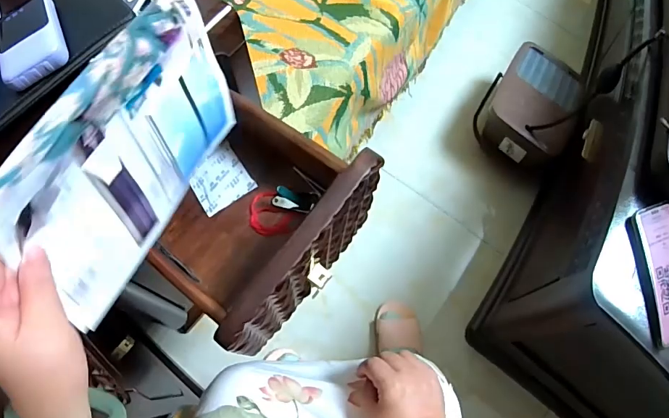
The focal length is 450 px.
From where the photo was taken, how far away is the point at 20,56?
298mm

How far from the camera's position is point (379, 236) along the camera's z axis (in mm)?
961

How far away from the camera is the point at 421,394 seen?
407mm

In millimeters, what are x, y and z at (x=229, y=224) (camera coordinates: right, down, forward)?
(-114, 17, 476)

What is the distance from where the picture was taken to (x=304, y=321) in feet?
2.988

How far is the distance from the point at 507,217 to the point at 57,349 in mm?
1024

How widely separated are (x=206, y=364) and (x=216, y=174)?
1.993ft

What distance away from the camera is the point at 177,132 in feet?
0.973

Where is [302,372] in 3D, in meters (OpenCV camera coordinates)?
(-0.029, 0.182, 0.476)

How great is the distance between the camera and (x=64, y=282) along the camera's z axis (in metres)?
0.230

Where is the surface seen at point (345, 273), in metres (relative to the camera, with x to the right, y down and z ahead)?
(0.026, 0.134, 0.939)

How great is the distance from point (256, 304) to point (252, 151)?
0.715ft

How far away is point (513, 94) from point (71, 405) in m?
0.996

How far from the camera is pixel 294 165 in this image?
0.490 meters

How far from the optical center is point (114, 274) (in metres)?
0.270

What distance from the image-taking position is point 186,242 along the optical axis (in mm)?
468
